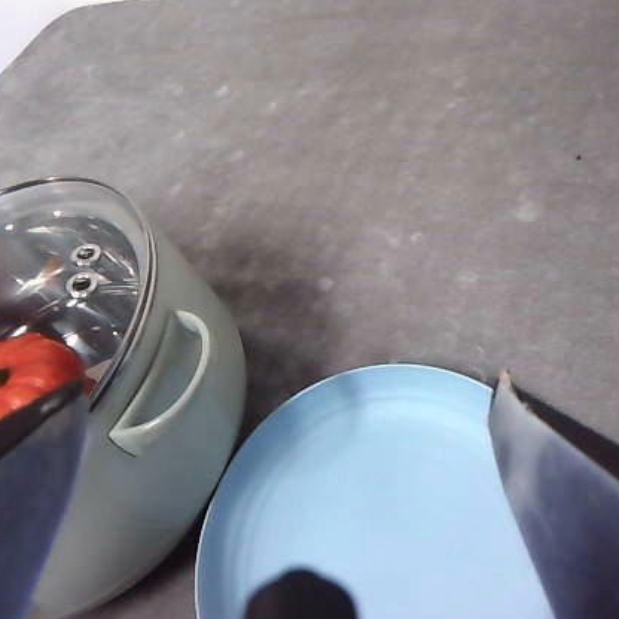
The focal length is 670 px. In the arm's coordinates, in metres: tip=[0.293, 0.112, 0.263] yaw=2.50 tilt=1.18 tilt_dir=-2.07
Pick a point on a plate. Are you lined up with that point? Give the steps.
Plate: at (366, 509)
Going straight down, the gripper lands: below the picture
Offset right in the picture ≈ -0.036 m
Offset up in the picture ≈ 0.090 m
Picture right, in the arm's axes = (cos(yaw), sin(yaw)) = (cos(2.50), sin(2.50)) = (-0.801, 0.598)
Picture up, in the arm's axes = (-sin(yaw), cos(yaw)) = (-0.598, -0.801)
Move = offset right × picture right + offset up × picture up = -0.036 × (-0.801, 0.598) + 0.090 × (-0.598, -0.801) = (-0.025, -0.094) m
Goal = tip + move = (0.293, 0.112) + (-0.025, -0.094) = (0.268, 0.018) m
Distance to move = √((-0.025)² + (-0.094)²) = 0.097 m
Lined up (within 0.02 m)? 0.097 ≥ 0.02, so no
